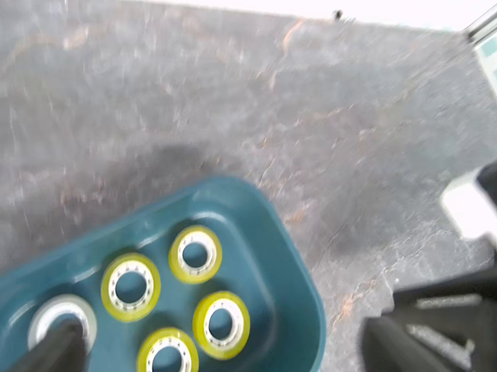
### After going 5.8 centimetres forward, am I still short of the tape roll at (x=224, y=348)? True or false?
True

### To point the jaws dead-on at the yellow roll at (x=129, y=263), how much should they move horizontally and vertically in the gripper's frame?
Left by 7.5 centimetres, then down by 11.0 centimetres

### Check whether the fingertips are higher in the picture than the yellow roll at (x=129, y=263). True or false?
False

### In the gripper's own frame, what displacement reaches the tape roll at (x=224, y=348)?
Right by 0.6 centimetres, then down by 17.0 centimetres, then forward by 11.2 centimetres

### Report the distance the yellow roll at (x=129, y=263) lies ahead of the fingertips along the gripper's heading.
14.4 centimetres

